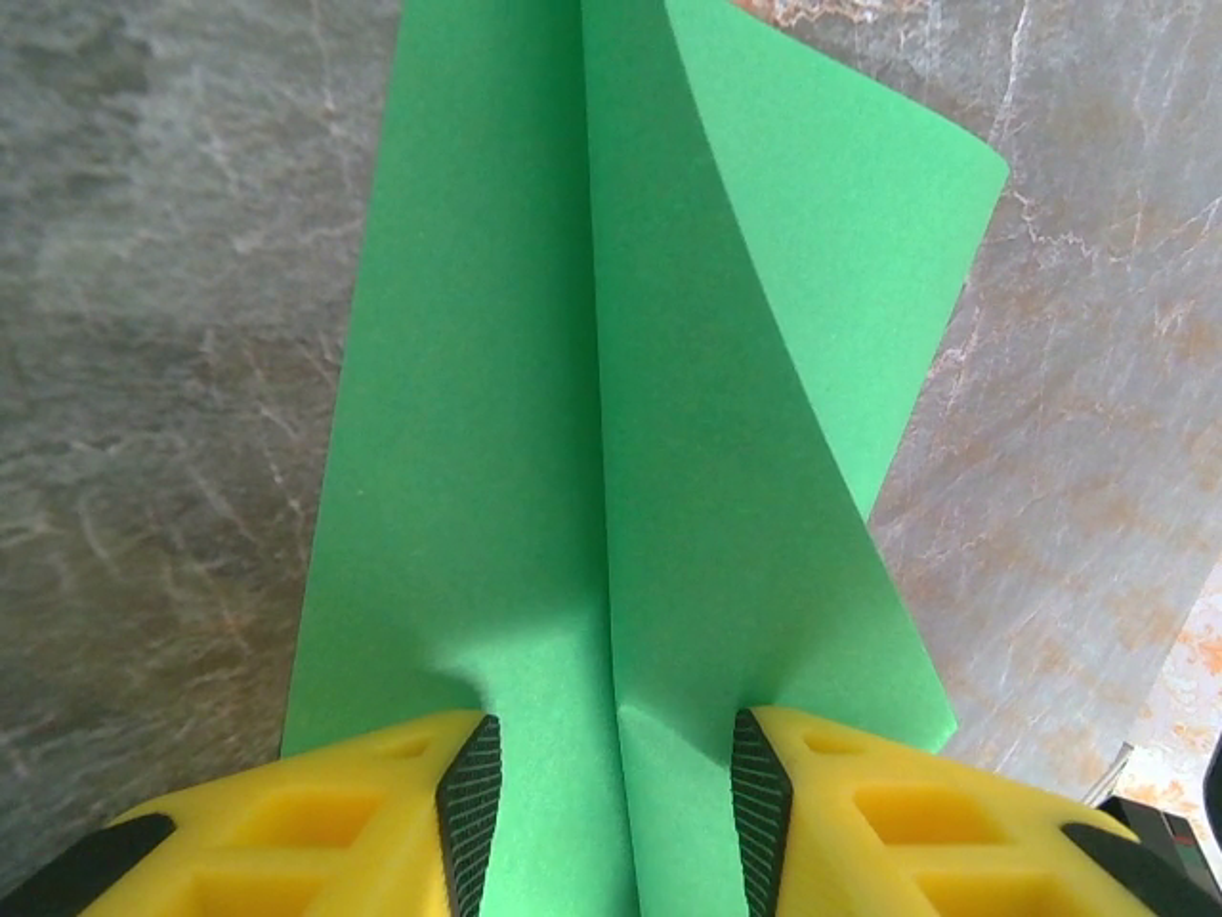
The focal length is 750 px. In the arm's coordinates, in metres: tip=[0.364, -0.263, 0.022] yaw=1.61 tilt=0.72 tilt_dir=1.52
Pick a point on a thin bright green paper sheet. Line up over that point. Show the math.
Thin bright green paper sheet: pixel (663, 266)
Where the gripper would land: (573, 703)
Offset right in the picture ≈ 0.010 m
Offset up in the picture ≈ 0.057 m
Picture right, in the arm's axes = (cos(yaw), sin(yaw)) = (cos(1.61), sin(1.61)) = (-0.039, 0.999)
Picture up, in the arm's axes = (-sin(yaw), cos(yaw)) = (-0.999, -0.039)
Move = offset right · picture right + offset up · picture up = 0.010 · (-0.039, 0.999) + 0.057 · (-0.999, -0.039) = (-0.057, 0.008) m
Goal = tip + move = (0.364, -0.263) + (-0.057, 0.008) = (0.307, -0.255) m
Distance to move = √((-0.057)² + 0.008²) = 0.058 m
Lined up before moving (within 0.02 m)? 0.058 ≥ 0.02, so no
